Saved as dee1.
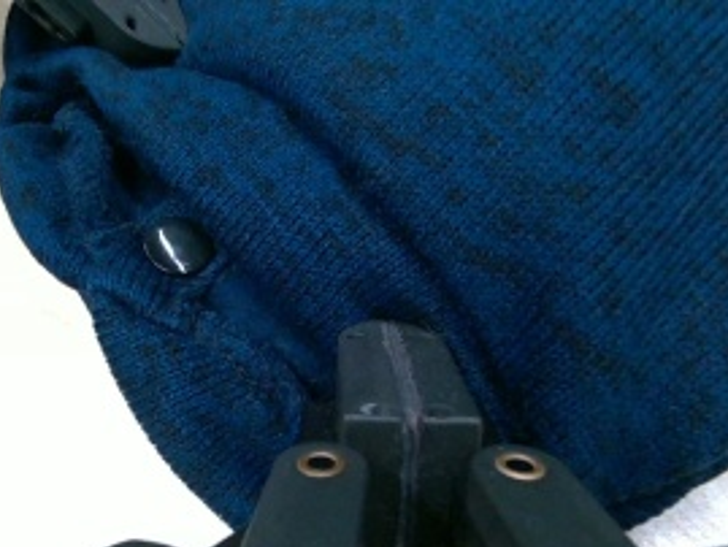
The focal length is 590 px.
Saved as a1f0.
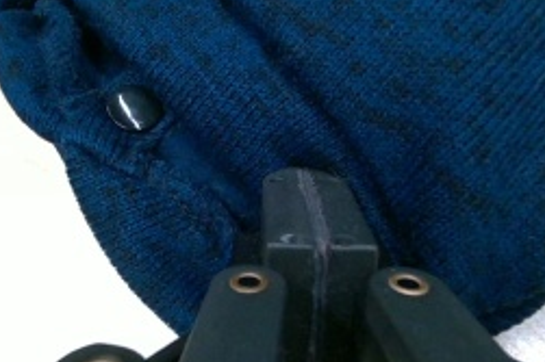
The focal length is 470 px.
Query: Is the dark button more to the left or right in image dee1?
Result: left
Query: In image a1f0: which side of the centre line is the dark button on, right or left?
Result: left
